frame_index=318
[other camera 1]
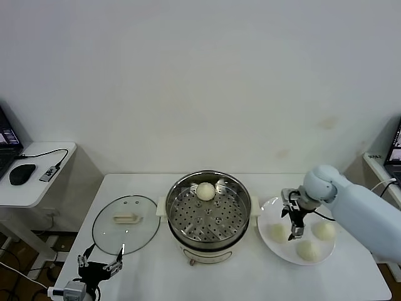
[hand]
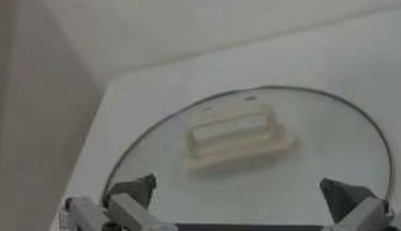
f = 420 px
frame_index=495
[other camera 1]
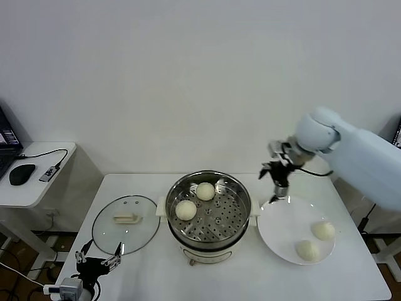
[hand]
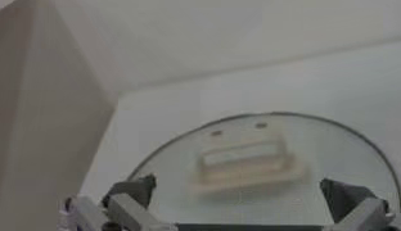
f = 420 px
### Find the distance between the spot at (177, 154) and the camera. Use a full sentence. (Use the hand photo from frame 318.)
The picture puts the spot at (177, 154) at a depth of 45.1 centimetres.

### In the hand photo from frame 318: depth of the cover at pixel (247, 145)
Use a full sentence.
Measured from the camera, the cover at pixel (247, 145) is 38.4 centimetres away.

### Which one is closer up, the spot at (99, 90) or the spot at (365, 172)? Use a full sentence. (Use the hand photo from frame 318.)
Comparing how far the spot at (99, 90) and the spot at (365, 172) are from the camera, the nearer is the spot at (365, 172).

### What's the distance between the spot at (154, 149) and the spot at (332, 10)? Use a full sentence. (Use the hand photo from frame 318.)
Taking depth into account, the spot at (154, 149) and the spot at (332, 10) are 34.5 centimetres apart.

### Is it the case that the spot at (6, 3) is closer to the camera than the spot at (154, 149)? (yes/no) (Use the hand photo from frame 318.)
no

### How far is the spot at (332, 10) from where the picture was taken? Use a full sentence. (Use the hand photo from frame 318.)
The picture puts the spot at (332, 10) at a depth of 61.5 centimetres.

